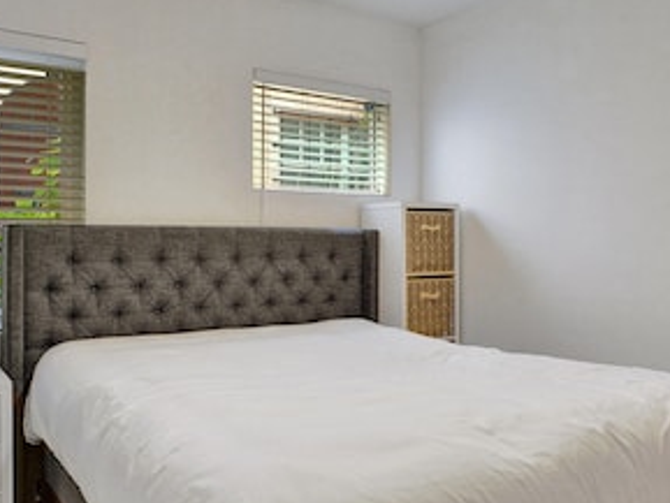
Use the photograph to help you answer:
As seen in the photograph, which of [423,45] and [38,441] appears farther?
[423,45]

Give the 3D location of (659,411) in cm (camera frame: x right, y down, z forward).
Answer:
(74, 36, 151)

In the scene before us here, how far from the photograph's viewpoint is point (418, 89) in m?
3.84

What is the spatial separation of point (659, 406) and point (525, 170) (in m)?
1.83

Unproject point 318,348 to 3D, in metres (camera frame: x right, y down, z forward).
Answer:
(-0.05, 0.35, 2.45)

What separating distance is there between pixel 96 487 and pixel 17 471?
1146 millimetres

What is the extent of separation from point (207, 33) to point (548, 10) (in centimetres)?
156

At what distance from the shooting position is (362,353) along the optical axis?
2363 millimetres

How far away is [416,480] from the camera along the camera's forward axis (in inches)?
45.3

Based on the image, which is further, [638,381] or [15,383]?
[15,383]

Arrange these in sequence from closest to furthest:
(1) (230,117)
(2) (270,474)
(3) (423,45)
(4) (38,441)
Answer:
(2) (270,474) → (4) (38,441) → (1) (230,117) → (3) (423,45)

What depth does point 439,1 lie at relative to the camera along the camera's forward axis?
134 inches

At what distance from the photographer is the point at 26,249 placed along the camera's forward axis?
2.61 metres

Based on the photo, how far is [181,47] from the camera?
3.05 metres

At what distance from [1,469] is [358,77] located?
2.42 meters

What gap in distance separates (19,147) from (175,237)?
2.24ft

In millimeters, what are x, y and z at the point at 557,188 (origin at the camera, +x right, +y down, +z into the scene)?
(1012, -285, 3025)

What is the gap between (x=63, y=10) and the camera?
2774 mm

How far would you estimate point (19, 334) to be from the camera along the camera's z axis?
2551 millimetres

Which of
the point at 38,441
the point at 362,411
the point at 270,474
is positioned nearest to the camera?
the point at 270,474

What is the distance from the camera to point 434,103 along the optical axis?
3.73 meters

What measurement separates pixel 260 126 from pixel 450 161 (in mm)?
1040

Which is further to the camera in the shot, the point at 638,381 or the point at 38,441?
the point at 38,441
